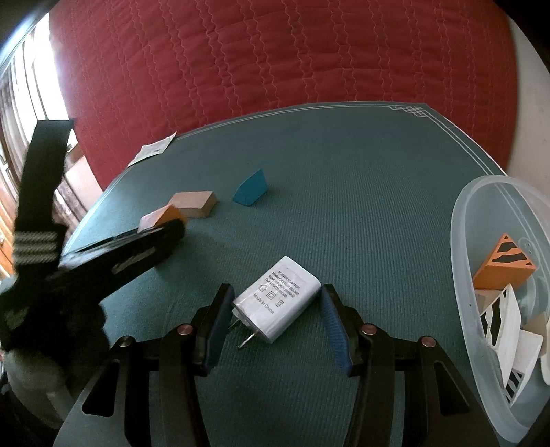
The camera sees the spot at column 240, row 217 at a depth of 19.5 centimetres.
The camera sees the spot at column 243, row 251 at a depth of 16.6 centimetres.
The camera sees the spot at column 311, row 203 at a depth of 18.5 centimetres.
